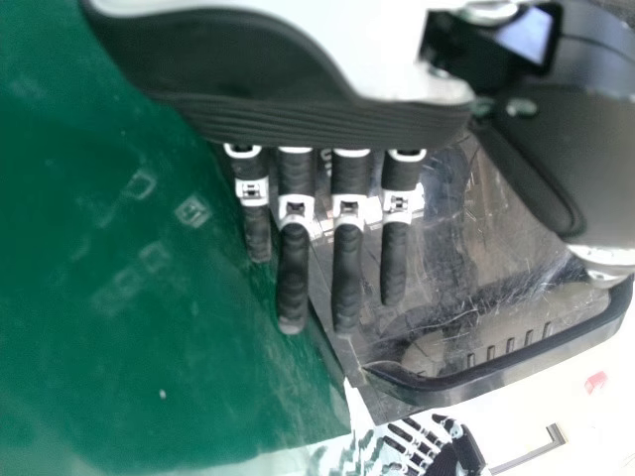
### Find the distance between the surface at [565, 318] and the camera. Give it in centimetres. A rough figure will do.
25 centimetres

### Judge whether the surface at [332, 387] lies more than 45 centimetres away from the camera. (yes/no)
no

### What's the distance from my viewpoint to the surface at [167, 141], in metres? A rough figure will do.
0.12 metres

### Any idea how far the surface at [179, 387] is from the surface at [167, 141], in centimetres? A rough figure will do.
8 centimetres

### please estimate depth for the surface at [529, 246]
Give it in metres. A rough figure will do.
0.22 metres

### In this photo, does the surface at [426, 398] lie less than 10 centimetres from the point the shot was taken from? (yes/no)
no

